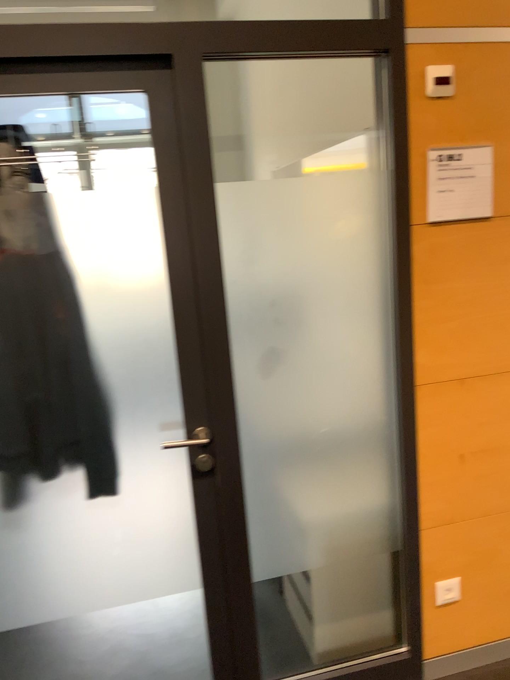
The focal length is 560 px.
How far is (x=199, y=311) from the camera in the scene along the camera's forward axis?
5.17 feet

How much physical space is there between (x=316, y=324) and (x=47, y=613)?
116 centimetres

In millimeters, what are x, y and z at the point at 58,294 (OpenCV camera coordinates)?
(-534, -103, 1540)

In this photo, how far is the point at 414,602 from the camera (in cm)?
193

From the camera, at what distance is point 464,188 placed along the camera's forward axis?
1.71 m

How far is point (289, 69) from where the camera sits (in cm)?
361

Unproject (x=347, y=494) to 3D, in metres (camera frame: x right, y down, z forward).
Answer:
(0.31, 0.53, 1.85)

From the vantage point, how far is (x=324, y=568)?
6.52ft

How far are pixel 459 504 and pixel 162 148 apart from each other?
4.88 feet

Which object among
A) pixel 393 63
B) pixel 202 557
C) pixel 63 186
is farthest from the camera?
pixel 202 557

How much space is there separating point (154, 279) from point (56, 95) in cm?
52

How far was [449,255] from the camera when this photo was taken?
1.74m

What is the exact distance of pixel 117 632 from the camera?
2.35 meters

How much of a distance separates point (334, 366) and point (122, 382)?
638mm

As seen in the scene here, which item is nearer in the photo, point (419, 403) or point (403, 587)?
point (419, 403)

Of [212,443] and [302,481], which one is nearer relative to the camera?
[212,443]

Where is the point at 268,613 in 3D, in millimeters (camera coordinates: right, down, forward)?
(60, 1166, 2338)

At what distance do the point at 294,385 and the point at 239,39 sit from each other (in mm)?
971

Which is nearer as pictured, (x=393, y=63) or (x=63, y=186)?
(x=63, y=186)

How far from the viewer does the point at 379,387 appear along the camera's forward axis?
1787 mm

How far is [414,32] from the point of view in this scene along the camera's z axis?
1604mm

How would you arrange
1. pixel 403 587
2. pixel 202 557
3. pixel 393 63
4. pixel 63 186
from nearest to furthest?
pixel 63 186
pixel 393 63
pixel 202 557
pixel 403 587

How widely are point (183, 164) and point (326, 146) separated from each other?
80.4 inches
